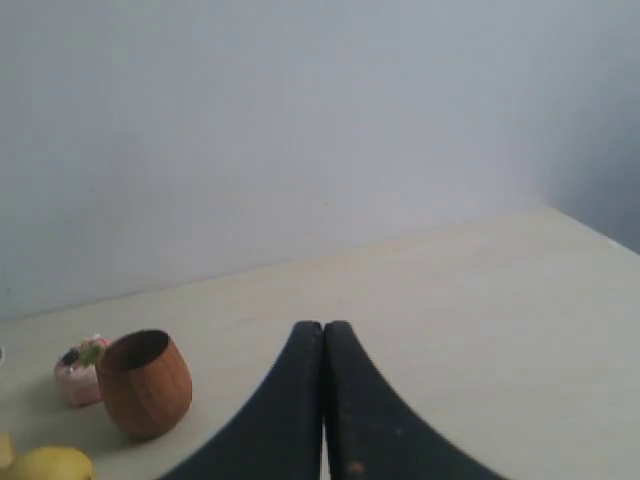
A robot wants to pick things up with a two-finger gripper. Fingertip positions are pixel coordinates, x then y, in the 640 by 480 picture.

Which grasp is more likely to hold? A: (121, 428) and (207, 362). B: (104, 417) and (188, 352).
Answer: B

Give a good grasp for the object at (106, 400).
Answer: [[91, 403], [193, 357]]

